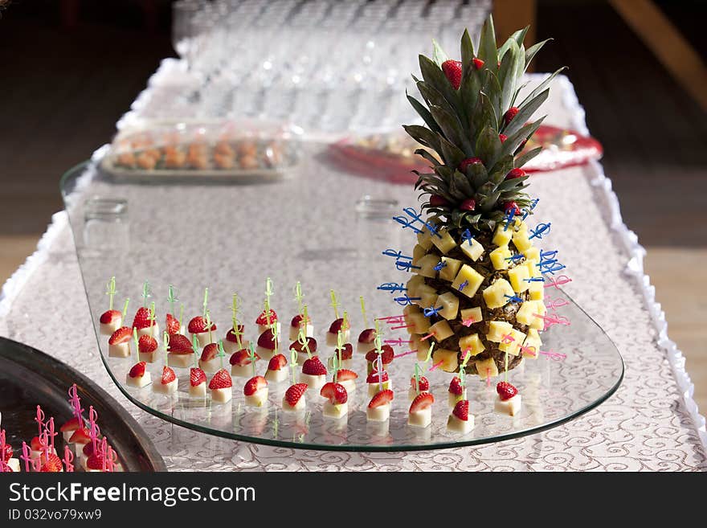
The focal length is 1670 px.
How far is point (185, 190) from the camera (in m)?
2.259
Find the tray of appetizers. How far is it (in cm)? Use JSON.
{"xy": [404, 158], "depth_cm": 235.1}
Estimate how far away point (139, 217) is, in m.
2.131
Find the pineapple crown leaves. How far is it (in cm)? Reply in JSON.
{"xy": [476, 128], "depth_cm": 147.6}
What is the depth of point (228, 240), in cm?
206.1
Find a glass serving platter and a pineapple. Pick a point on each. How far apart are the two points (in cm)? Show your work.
Glass serving platter: pixel (318, 256), depth ≈ 200.1 cm
Pineapple: pixel (478, 206), depth ≈ 151.6 cm
Gap in the image plane ≈ 16.2 cm
Depth gap = 200.1 − 151.6 = 48.5 cm
Total distance = √(gap in the image plane² + depth gap²) = √(16.2² + 48.5²) = 51.1 cm
